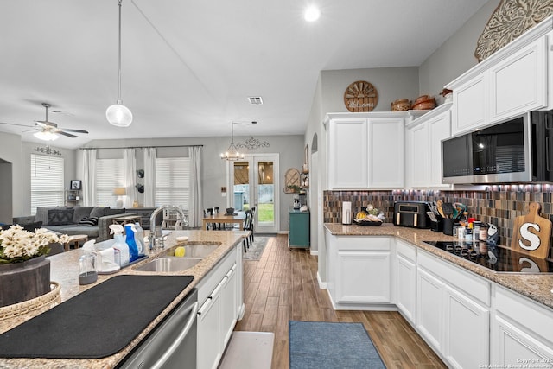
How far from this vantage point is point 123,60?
310 cm

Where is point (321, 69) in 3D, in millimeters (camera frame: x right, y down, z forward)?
(611, -1547, 3408)

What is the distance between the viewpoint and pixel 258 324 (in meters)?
2.56

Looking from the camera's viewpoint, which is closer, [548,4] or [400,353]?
[548,4]

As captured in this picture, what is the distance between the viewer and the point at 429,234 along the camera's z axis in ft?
8.22

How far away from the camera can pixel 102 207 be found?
21.4ft

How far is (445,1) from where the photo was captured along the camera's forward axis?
2.18 metres

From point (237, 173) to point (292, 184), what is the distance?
1.74 meters

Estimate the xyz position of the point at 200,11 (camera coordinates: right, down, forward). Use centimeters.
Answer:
(-67, -154, 225)

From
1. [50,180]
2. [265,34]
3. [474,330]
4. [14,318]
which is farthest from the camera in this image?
[50,180]

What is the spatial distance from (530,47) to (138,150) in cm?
862

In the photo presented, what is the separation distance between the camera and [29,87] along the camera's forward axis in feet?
12.8

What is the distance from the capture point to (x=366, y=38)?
107 inches

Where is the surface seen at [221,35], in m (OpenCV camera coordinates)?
(-0.57, -1.54, 2.63)

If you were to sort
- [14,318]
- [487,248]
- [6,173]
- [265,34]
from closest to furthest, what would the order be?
[14,318] → [487,248] → [265,34] → [6,173]

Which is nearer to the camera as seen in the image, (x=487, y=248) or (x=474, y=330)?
(x=474, y=330)

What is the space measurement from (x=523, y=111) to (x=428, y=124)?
1158 mm

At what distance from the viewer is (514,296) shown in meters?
1.27

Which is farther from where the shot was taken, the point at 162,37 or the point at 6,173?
the point at 6,173

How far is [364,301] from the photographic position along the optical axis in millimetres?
2742

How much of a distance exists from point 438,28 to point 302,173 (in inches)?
176

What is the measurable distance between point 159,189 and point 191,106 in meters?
3.86

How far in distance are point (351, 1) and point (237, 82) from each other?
207cm
